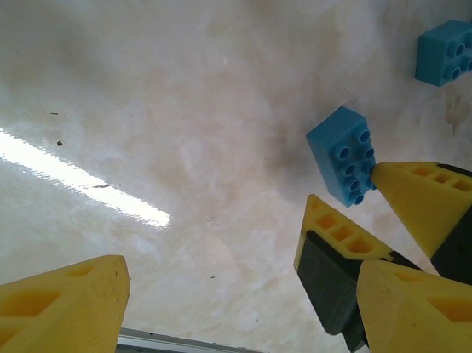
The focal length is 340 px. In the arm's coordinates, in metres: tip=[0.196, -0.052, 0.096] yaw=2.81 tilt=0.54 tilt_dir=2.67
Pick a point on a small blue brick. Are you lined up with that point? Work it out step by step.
Small blue brick: at (341, 144)
Going straight down, the gripper lands at: (150, 144)
Error right in the image ≈ 0.104 m
Error up in the image ≈ -0.018 m
Image right, in the arm's axes = (cos(yaw), sin(yaw)) = (cos(2.81), sin(2.81)) = (-0.946, 0.326)
Image up, in the arm's axes = (-sin(yaw), cos(yaw)) = (-0.326, -0.946)
Move = error right × image right + error up × image up = 0.104 × (-0.946, 0.326) + (-0.018) × (-0.326, -0.946) = (-0.093, 0.051) m
New position = tip + move = (0.196, -0.052) + (-0.093, 0.051) = (0.103, -0.001) m
Distance to move = √((-0.093)² + 0.051²) = 0.106 m
Lined up (within 0.02 m)? 0.106 ≥ 0.02, so no
